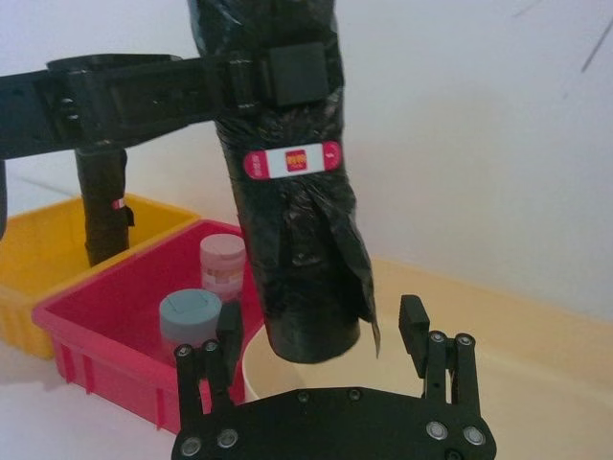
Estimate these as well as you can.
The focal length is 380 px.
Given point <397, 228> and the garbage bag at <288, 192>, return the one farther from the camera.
Point <397, 228>.
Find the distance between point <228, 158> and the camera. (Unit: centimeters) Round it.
Around 14 centimeters.
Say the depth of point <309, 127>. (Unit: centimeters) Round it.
Around 13 centimeters.
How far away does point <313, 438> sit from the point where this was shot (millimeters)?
Around 102 millimeters.
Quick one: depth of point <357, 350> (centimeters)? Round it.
Around 39 centimeters.
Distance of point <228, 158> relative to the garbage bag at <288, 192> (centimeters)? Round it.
Around 3 centimeters.
